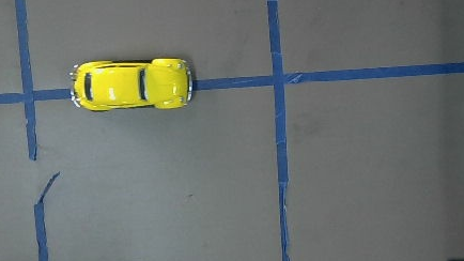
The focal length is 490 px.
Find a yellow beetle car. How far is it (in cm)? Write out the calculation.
Location: (160, 82)
Edge pixels: (71, 86), (191, 82)
Size in the image = sqrt((191 - 71)^2 + (86 - 82)^2) = 120 px
Real size ≈ 11.5 cm
Depth = focal length * real size / size in the image = 490 * 11.5 / 120 = 47.0 cm
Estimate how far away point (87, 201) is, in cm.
49.5
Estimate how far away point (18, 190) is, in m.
0.494
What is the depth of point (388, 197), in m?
0.494
